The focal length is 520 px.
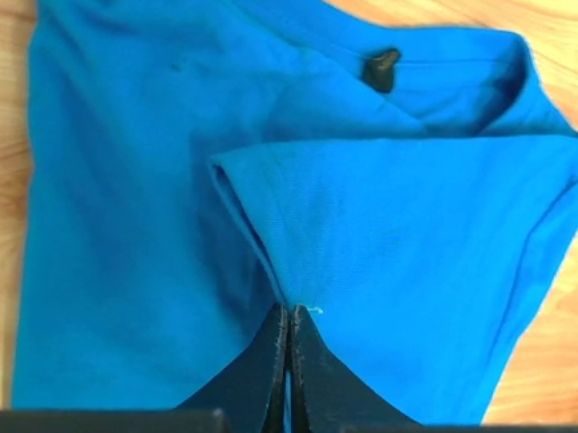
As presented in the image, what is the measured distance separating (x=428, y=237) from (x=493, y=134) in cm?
5.8

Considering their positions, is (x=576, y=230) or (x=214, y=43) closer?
(x=214, y=43)

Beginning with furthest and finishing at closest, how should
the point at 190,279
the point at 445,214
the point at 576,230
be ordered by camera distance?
the point at 576,230 > the point at 445,214 > the point at 190,279

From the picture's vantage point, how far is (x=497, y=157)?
0.745 feet

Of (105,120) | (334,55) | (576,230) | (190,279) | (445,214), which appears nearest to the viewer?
(105,120)

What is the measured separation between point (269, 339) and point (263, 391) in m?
0.031

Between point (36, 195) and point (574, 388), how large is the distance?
0.350m

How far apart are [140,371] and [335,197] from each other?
3.45 inches

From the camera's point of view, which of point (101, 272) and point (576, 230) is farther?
point (576, 230)

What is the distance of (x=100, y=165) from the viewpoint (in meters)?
0.145

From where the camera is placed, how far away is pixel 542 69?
26.0cm

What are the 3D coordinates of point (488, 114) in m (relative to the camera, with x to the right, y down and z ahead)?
(0.088, -0.045, 0.232)

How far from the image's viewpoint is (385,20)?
0.204 metres

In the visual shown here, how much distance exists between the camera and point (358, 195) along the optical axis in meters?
0.188

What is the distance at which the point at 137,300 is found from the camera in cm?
15.9

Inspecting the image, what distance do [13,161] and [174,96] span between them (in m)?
0.048

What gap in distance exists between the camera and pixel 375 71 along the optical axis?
0.195 m

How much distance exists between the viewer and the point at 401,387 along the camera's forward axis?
22.8 cm

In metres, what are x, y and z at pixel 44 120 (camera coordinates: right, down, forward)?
(-0.065, -0.025, 0.139)

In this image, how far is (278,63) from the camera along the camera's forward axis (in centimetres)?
16.0

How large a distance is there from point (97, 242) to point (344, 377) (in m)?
0.089

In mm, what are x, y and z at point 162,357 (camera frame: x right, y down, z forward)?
(-42, 47, 168)

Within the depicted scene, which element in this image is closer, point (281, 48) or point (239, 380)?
point (239, 380)
